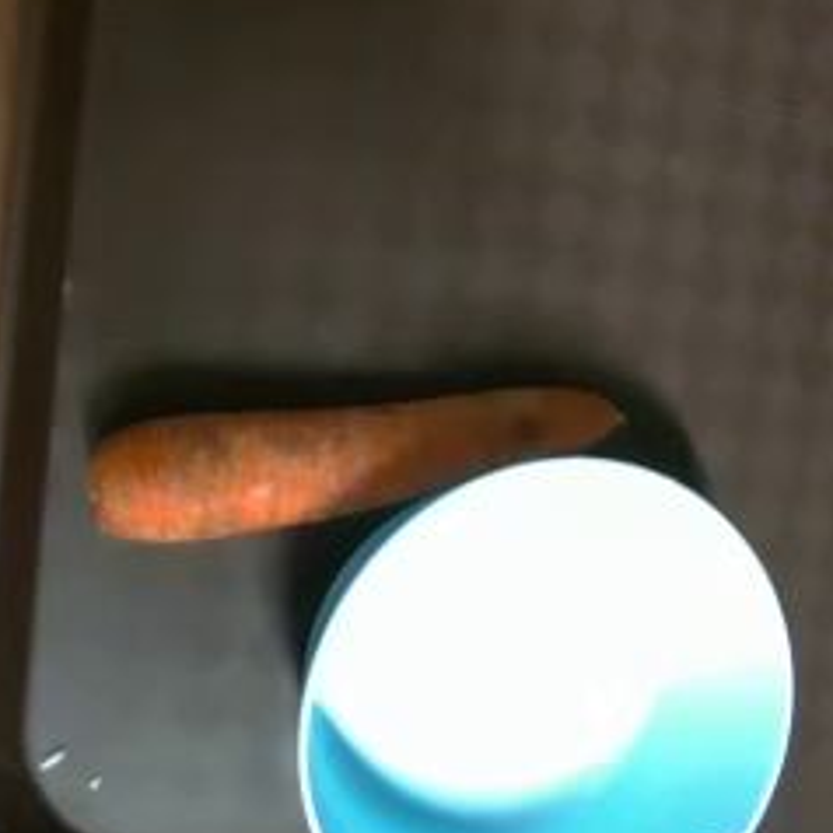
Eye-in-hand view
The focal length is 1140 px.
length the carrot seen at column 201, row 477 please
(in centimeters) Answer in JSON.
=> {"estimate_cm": 12.7}
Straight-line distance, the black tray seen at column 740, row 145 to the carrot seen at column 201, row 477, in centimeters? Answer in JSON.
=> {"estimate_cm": 17.1}
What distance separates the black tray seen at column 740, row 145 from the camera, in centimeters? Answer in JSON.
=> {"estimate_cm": 30.1}
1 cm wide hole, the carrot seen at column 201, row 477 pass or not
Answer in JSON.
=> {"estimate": false}
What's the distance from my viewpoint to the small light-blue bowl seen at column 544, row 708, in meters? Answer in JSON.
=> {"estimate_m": 0.305}
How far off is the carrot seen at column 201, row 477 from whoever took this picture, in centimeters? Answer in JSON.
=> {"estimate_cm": 24.5}
